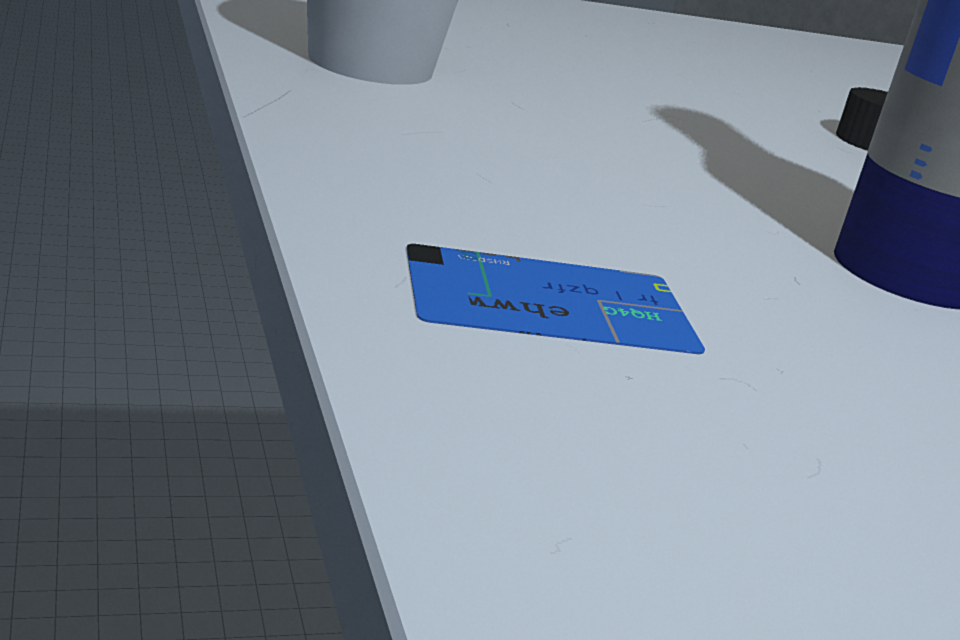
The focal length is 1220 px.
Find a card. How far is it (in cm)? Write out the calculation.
Pixel: (547, 299)
Edges: (411, 281), (685, 316)
Span in pixels = sqrt((685 - 411)**2 + (316 - 281)**2) = 276 px
Physical span ~ 8.6 cm
Distance = focal length * physical span / span in pixels = 1220 * 8.6 / 276 = 38.0 cm
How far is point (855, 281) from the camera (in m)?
0.436
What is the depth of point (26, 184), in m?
2.672
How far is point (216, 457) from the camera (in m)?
1.874
